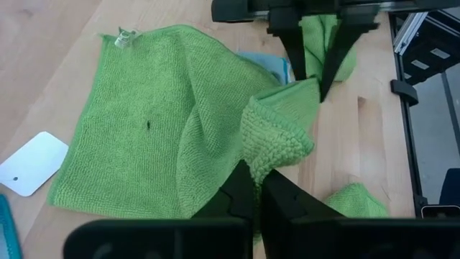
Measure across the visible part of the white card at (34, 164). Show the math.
True span ≈ 3.6 cm
Opposite edges: (20, 148), (47, 179)
Span in the image = √((47 − 20)² + (179 − 148)²) = 41 px
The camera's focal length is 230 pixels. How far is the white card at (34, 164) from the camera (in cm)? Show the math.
Distance = focal length × true span ÷ span in the image = 230 × 3.6 ÷ 41 = 20.2 cm
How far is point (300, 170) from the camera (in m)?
0.279
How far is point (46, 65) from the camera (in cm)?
23.0
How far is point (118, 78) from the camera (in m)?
0.240
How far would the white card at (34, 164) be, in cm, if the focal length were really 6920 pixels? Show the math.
Distance = focal length × true span ÷ span in the image = 6920 × 3.6 ÷ 41 = 607.6 cm
